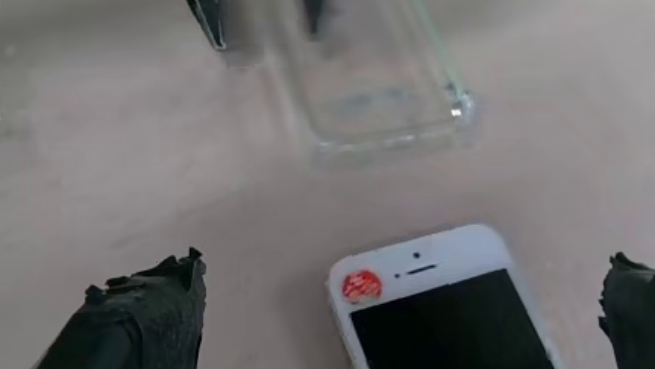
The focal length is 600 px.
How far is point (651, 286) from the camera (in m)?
0.086
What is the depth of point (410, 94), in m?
0.208
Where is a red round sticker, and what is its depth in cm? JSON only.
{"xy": [363, 284], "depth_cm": 16.9}
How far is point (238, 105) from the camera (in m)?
0.199
